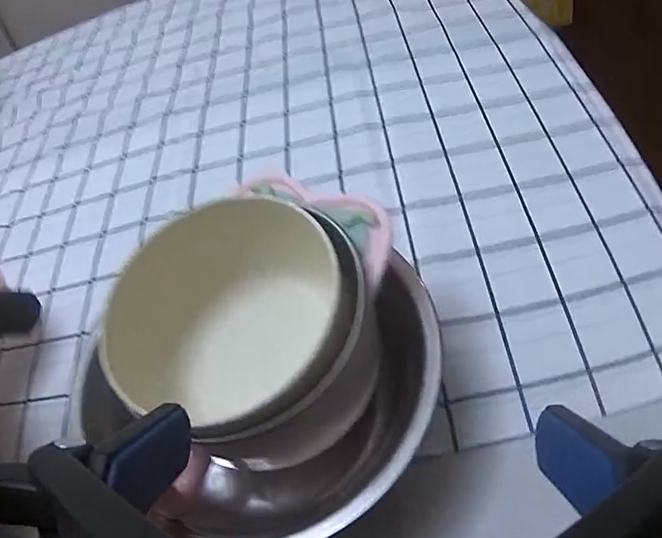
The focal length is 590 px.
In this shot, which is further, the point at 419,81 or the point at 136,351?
the point at 419,81

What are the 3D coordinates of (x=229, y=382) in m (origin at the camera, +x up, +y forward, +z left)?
(-0.048, 0.246, 0.044)

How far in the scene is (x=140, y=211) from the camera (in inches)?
17.42

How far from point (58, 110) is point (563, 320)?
1.825 feet

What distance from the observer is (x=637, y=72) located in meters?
1.54

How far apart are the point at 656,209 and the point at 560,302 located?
9.8cm

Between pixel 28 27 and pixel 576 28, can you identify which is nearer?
pixel 28 27

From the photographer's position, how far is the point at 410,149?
1.365 feet

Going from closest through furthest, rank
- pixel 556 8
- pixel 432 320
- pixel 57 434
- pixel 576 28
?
pixel 432 320, pixel 57 434, pixel 556 8, pixel 576 28

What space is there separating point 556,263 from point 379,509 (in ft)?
0.56

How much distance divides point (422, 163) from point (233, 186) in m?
0.14

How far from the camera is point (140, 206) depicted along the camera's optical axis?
17.57 inches

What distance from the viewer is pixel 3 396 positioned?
0.36m

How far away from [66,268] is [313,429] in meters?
0.29

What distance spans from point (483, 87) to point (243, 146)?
0.20m

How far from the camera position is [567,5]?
4.039 ft

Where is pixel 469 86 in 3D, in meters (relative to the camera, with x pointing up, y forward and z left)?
(0.146, 0.449, -0.110)

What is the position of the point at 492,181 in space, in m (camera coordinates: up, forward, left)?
(0.058, 0.378, -0.106)

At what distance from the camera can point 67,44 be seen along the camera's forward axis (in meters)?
0.72

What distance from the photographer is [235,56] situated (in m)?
0.56

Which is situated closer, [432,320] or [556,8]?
[432,320]

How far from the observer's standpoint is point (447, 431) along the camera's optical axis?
0.28 m

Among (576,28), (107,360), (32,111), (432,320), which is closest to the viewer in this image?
(107,360)
